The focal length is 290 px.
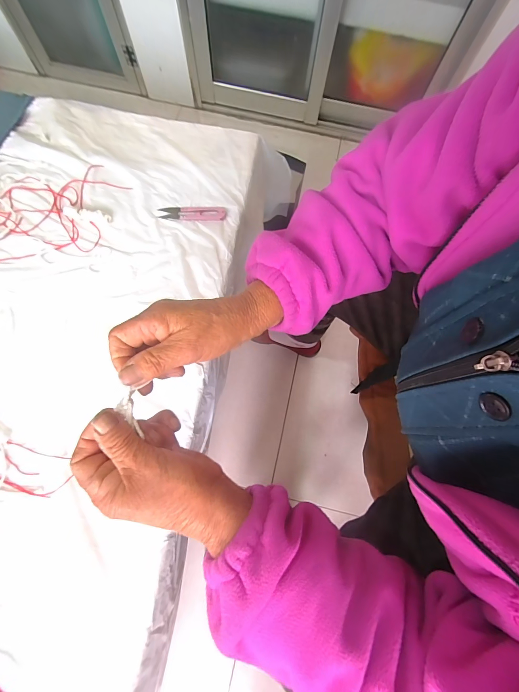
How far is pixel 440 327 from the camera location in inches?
7.46

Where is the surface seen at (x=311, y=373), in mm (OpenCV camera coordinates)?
(146, 76, 813)

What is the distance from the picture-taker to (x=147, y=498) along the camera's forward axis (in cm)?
19.6

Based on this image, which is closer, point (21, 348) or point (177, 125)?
point (21, 348)

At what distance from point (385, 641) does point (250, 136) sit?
0.64 meters

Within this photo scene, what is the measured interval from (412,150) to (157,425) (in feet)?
1.00

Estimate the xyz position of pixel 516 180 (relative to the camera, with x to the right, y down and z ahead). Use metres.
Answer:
(0.143, -0.092, 0.161)

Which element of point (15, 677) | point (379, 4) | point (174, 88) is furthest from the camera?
point (174, 88)

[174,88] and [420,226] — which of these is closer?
[420,226]

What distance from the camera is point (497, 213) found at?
17.4 centimetres

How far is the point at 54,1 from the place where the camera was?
3.154 ft

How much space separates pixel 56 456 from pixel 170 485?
0.24m

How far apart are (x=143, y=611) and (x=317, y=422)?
0.55m

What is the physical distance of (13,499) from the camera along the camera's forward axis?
13.15 inches

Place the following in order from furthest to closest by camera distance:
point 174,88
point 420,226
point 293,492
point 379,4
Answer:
point 174,88
point 379,4
point 293,492
point 420,226

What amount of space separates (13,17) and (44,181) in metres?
1.16

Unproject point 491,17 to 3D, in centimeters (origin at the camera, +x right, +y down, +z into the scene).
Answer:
(61.5, -87.0, 76.6)

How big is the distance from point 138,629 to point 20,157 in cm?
67.3

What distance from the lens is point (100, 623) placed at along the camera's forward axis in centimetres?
30.6

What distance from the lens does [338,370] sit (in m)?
0.82

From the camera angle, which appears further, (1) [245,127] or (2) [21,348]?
(1) [245,127]

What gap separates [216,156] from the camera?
18.91 inches

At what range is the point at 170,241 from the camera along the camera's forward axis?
16.90 inches
